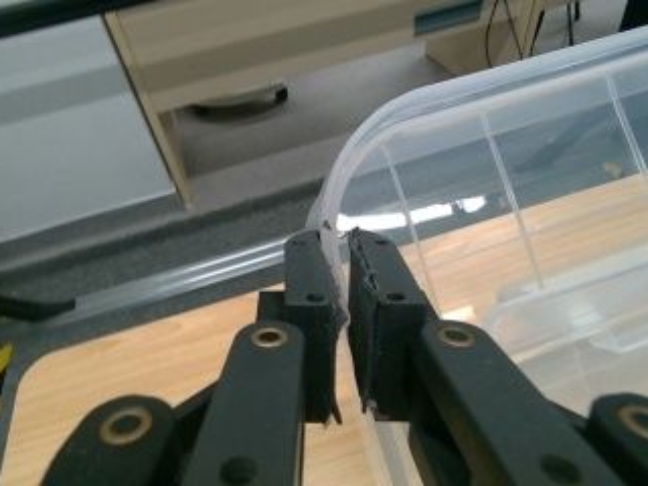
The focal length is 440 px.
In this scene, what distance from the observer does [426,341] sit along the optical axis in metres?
0.073

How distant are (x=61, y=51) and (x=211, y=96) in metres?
0.372

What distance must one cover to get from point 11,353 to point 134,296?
327 millimetres

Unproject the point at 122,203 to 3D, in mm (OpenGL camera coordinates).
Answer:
(-607, 119, -1278)

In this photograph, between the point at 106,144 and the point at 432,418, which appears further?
the point at 106,144

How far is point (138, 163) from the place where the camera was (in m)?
1.212

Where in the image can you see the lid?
(507, 112)

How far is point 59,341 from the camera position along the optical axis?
3.488 ft

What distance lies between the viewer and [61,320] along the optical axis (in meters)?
1.106

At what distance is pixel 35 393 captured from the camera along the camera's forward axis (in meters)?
0.313

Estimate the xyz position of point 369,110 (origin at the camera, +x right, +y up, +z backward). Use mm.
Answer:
(170, 506, -1695)

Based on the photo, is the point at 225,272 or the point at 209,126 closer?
the point at 225,272

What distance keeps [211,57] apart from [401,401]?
1199mm

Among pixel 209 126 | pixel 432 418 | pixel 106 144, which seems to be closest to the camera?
pixel 432 418

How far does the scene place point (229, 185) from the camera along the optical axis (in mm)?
1459

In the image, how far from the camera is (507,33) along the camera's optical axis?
148.2 centimetres

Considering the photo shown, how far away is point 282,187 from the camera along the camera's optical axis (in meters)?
1.429

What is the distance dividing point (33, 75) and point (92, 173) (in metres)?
0.285
